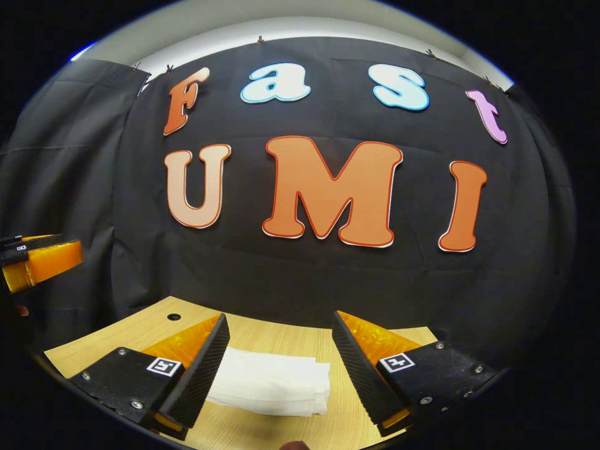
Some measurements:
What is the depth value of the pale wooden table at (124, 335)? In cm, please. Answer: Estimated at 36.4 centimeters.
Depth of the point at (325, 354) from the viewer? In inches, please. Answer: 19.4 inches or so.
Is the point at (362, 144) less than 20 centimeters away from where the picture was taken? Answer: no
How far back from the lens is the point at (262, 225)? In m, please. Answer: 0.533 meters.
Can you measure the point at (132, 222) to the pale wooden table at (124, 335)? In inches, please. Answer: They're about 19.6 inches apart.
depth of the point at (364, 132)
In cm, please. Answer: Roughly 46.9 centimeters.
